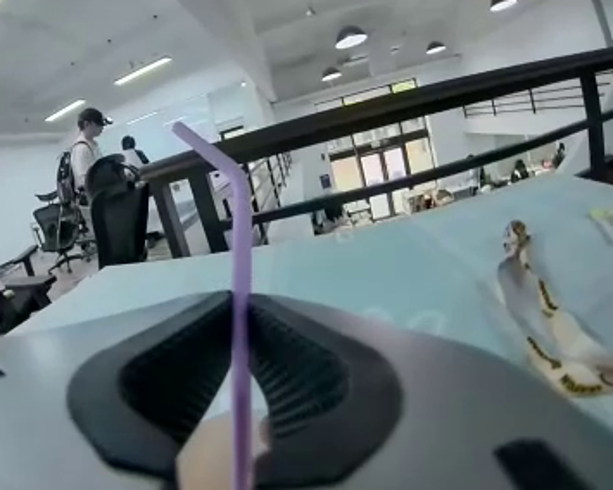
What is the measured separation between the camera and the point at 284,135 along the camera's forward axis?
62.7 cm

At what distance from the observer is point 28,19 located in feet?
4.151

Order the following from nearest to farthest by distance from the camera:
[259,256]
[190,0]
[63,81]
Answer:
1. [259,256]
2. [190,0]
3. [63,81]

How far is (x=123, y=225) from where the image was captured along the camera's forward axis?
0.922 m

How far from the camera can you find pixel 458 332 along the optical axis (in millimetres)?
267

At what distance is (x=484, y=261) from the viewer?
35.0 cm

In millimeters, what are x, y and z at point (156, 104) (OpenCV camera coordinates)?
(-3065, -2797, 4201)

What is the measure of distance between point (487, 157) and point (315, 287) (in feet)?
2.282

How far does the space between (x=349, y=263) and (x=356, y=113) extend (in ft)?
1.313

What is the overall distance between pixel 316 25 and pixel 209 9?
445.2 cm

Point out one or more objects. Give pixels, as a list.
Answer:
- purple straw (239, 232)

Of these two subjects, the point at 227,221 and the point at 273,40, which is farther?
the point at 273,40

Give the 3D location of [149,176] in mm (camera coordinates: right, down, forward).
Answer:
(-466, -185, 665)

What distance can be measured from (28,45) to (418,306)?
5189 mm

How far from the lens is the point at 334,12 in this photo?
4.005m

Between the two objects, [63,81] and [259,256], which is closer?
[259,256]

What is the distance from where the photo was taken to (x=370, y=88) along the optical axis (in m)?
6.079

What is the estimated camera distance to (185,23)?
3.117m
